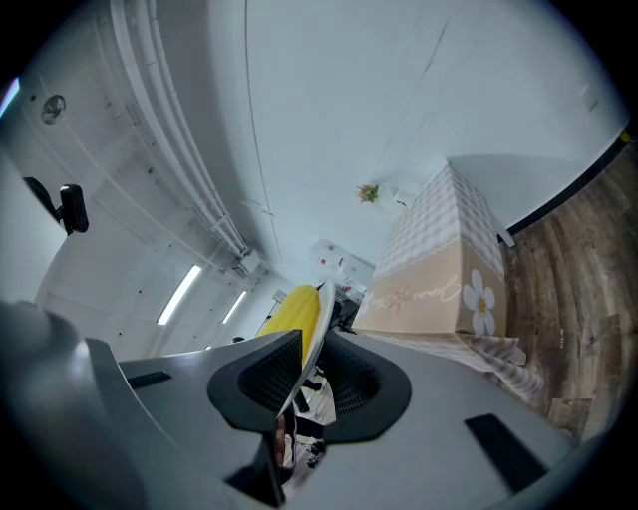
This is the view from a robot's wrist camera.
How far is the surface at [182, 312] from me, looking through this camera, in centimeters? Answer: 326.3cm.
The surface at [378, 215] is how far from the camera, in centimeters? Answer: 127.0cm.
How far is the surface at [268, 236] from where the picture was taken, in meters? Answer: 3.276m.
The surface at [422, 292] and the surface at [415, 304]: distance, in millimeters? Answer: 43mm.
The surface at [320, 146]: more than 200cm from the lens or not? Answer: No.
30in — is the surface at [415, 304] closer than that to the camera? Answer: Yes.
